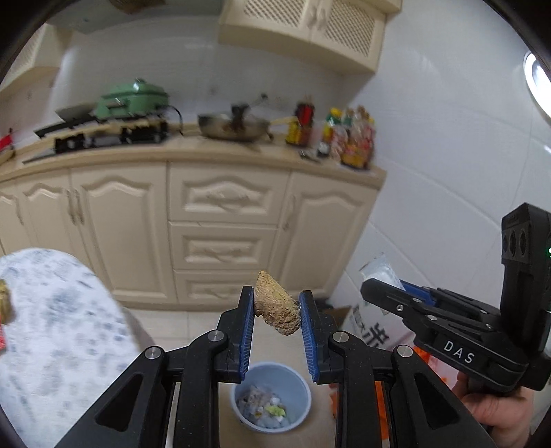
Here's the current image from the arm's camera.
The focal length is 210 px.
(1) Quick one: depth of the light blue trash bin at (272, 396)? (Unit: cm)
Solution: The depth is 70.8 centimetres.
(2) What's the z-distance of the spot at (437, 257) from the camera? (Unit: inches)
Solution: Estimated at 23.0 inches.
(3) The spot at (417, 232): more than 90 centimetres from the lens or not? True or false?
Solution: false
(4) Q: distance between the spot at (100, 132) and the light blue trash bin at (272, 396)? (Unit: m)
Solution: About 1.269 metres.
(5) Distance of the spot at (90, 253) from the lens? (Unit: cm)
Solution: Close to 75.0 centimetres.
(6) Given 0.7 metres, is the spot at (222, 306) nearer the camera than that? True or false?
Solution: false
